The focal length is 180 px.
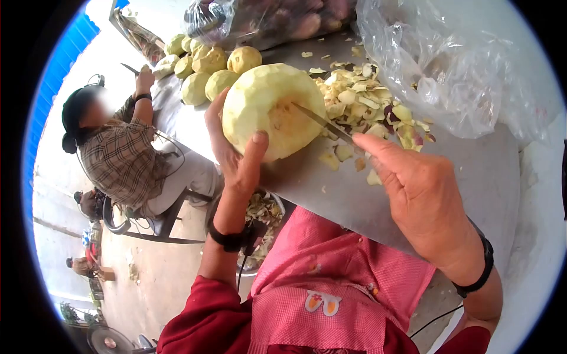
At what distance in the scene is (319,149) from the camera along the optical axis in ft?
0.893

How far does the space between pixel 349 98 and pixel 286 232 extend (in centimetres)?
33.3

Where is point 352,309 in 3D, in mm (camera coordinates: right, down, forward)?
(90, 221, 245)

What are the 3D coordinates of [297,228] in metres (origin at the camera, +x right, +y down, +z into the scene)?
(-0.007, 0.116, 0.434)

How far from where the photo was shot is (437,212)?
101 mm

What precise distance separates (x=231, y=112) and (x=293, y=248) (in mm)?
344

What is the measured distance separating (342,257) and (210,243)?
299 mm

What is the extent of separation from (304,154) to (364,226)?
0.139 meters

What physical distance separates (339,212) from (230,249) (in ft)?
0.620

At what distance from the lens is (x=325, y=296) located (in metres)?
0.268

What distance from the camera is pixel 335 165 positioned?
255mm

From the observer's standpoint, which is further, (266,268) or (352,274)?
(266,268)

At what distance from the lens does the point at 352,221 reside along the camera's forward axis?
0.227 meters

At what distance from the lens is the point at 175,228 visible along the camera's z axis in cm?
128.1

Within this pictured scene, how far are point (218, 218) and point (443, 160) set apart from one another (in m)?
0.289

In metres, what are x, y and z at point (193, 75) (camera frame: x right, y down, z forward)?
(-0.273, -0.269, 0.349)

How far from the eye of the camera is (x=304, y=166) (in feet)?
0.892

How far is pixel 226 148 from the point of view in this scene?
0.204 m

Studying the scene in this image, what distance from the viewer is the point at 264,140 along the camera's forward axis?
7.00 inches
